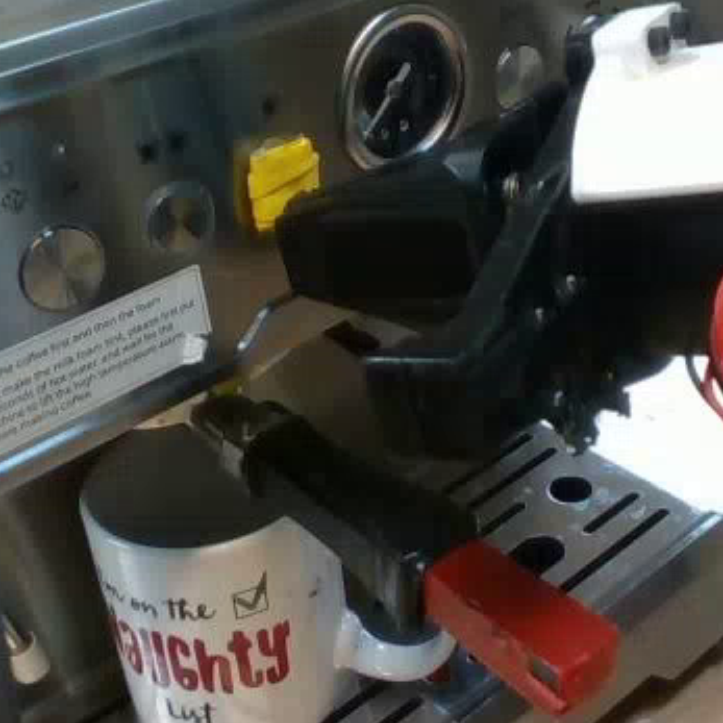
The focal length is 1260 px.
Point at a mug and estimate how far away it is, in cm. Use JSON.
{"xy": [240, 638], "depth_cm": 40.6}
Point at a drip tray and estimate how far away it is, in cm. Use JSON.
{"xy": [680, 574], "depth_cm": 49.9}
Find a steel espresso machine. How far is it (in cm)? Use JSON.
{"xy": [51, 63], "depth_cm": 26.2}
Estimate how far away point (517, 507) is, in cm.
53.8
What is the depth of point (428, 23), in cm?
33.0
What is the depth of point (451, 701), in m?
0.451
